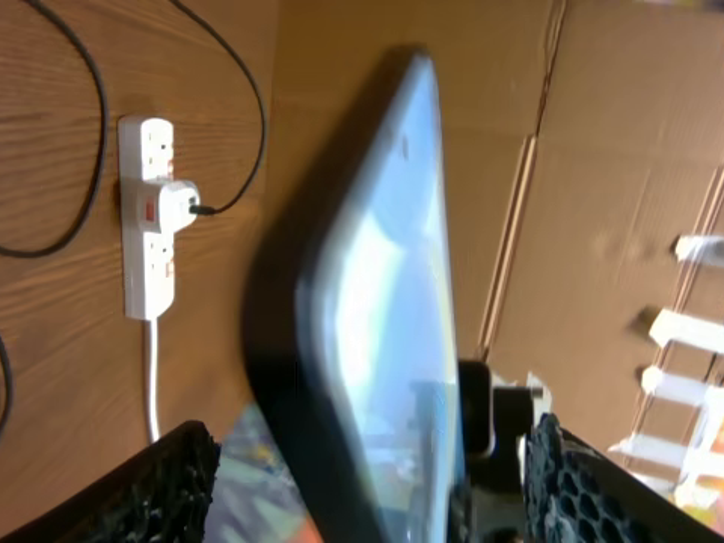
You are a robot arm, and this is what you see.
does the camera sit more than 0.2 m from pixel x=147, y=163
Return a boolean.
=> true
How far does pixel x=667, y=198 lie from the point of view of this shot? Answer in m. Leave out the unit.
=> 0.778
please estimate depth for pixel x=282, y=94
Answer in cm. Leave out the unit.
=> 83.6
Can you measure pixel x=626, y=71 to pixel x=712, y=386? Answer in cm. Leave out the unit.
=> 57.6
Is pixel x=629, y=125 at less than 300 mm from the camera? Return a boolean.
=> false
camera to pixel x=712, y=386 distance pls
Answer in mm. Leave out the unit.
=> 853
